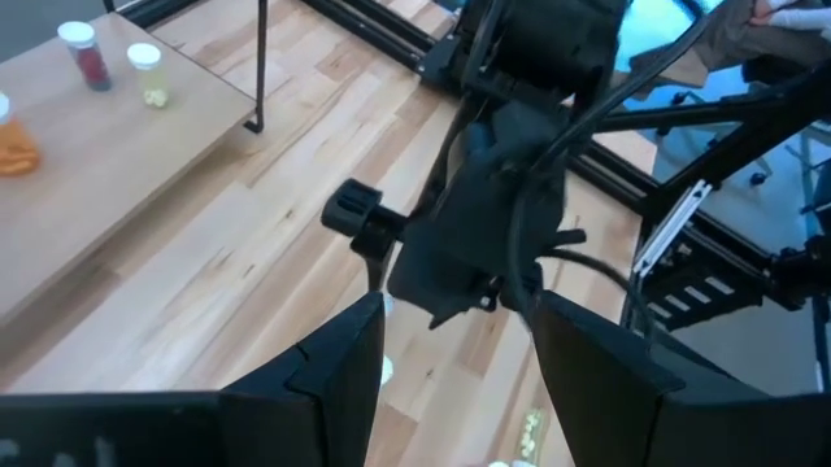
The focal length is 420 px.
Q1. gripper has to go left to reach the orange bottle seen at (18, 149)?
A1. yes

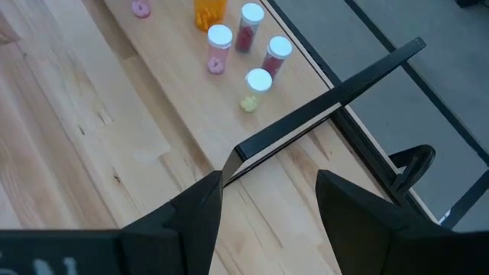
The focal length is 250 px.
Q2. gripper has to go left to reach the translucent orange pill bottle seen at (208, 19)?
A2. yes

